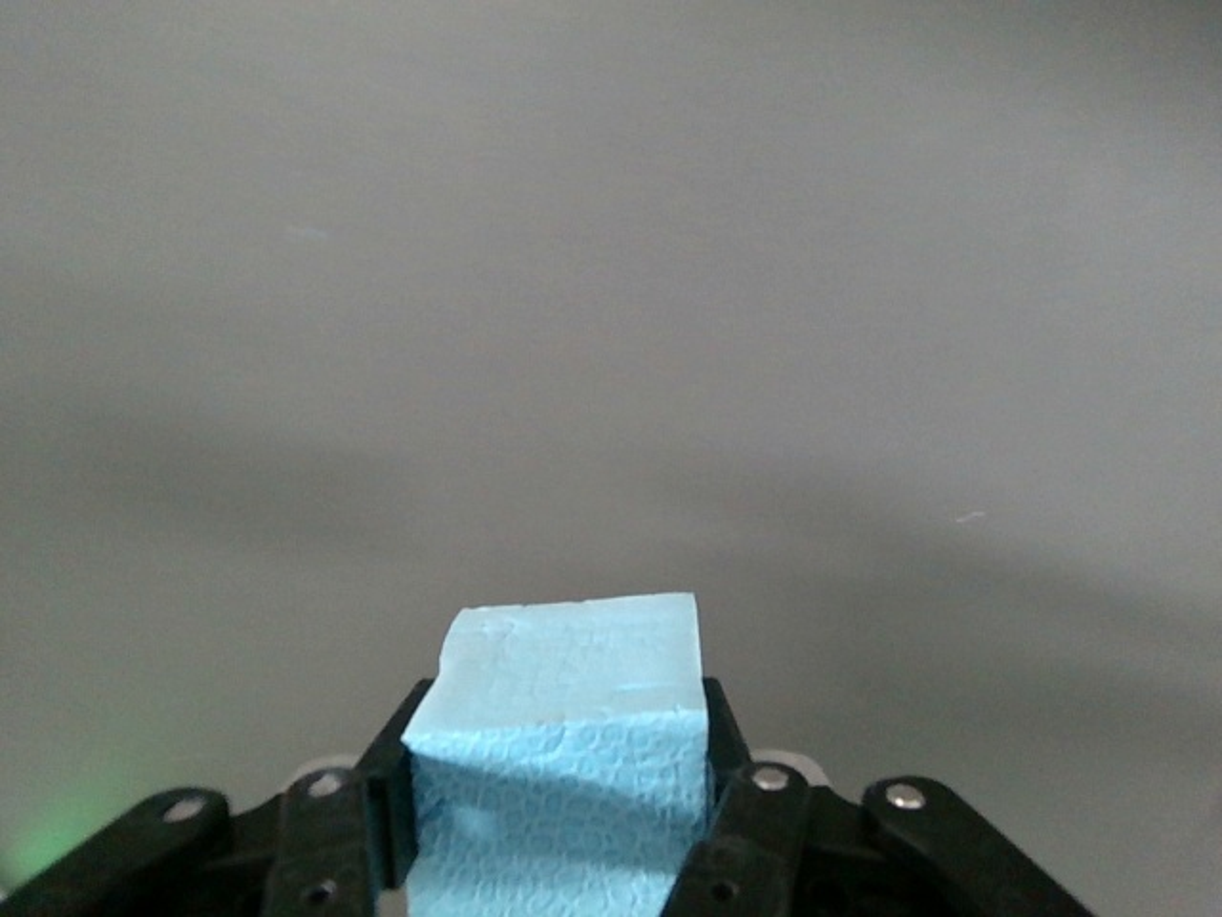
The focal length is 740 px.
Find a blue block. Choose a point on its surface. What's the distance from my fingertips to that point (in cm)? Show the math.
Where the fingertips would meet: at (570, 746), depth ≈ 16.4 cm
Blue block: at (558, 734), depth ≈ 12.6 cm
Forward = object depth - fingertip depth = 12.6 - 16.4 = -3.8 cm
Right of the fingertips ≈ 0.0 cm
Down from the fingertips ≈ -1.7 cm
Total distance = √(forward² + right² + down²) = √((-3.8)² + 0.0² + (-1.7)²) = 4.2 cm
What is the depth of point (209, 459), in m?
0.441
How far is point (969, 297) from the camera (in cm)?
40.9
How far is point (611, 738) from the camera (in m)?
0.126
